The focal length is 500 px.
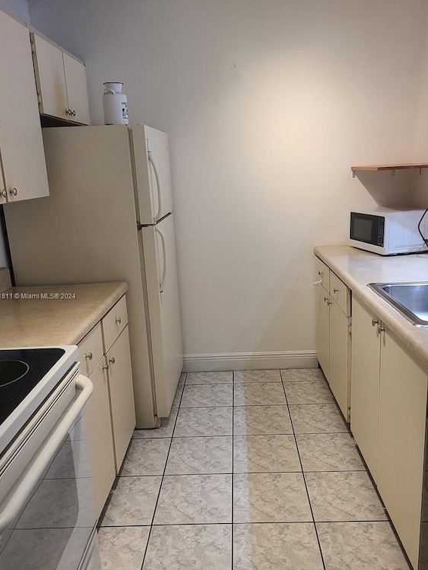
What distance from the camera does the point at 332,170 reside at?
3325 mm

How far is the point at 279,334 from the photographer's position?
3.59 m

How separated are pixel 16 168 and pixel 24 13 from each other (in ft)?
5.20

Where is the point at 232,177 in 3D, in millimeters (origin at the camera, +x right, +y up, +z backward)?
(125, 724, -3355)

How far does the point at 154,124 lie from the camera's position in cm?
330

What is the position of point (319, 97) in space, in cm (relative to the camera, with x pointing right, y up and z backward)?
(68, 121, -323)

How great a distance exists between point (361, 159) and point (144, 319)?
1.79 m

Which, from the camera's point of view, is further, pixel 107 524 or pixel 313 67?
pixel 313 67

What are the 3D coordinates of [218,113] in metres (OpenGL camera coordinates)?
(0.03, 1.12, -3.27)

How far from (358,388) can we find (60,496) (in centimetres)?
151

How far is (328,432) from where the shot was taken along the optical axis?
2.73m

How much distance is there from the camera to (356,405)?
95.6 inches

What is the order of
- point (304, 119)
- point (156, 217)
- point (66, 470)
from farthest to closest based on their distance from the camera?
1. point (304, 119)
2. point (156, 217)
3. point (66, 470)

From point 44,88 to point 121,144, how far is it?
0.44m

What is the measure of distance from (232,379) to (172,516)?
1441mm

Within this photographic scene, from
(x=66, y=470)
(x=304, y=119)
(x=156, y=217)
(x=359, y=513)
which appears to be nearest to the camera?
(x=66, y=470)

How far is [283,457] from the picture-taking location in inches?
99.3

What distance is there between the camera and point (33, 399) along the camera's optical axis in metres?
1.28

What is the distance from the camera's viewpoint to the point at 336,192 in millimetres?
3357

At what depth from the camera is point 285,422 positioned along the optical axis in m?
2.87

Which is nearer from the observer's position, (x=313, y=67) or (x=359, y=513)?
(x=359, y=513)

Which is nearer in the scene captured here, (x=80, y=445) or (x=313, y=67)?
(x=80, y=445)

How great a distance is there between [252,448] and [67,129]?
190 centimetres
